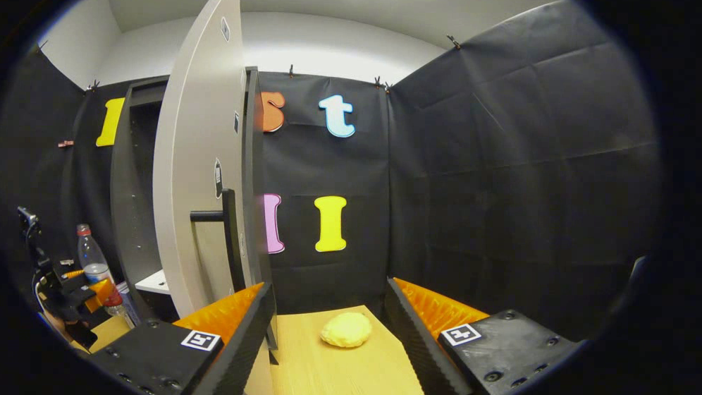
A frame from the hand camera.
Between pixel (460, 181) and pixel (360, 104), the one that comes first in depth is pixel (460, 181).
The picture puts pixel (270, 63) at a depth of 111.5 cm.
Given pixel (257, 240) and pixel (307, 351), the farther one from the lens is pixel (307, 351).
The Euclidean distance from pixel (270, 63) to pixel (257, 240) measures 127.7 cm.
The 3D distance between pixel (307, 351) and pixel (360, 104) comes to 144.4 cm.
